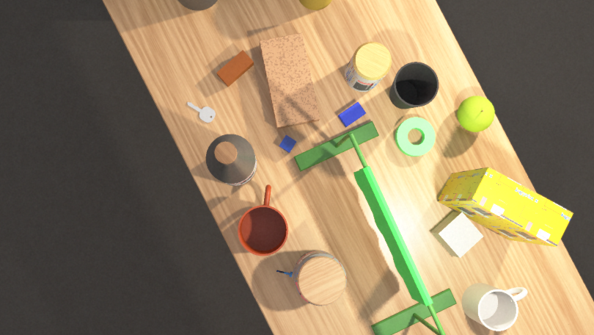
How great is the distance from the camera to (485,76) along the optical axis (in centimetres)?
218.5

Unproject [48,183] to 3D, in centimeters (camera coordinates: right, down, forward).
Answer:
(-80.5, 5.1, 210.0)

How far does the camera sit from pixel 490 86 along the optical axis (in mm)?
2184

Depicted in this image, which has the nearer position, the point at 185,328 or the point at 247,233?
the point at 247,233

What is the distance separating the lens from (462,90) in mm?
1213

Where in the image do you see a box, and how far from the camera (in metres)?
(505, 206), 0.997 metres

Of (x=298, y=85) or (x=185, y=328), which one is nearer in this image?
(x=298, y=85)

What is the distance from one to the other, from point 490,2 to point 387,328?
1426mm

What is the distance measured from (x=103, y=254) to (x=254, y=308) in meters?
0.521

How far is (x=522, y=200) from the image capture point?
0.999 meters

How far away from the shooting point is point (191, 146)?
118.5 cm

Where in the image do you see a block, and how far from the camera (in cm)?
(457,233), 114.0 cm

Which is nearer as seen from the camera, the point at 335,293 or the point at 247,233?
the point at 335,293

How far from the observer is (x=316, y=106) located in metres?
1.165

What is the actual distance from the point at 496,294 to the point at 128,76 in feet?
4.659

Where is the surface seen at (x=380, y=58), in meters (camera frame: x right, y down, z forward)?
(0.140, -0.183, 1.085)

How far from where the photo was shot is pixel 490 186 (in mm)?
998

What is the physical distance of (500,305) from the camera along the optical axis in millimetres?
1175

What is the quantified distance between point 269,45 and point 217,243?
3.530ft
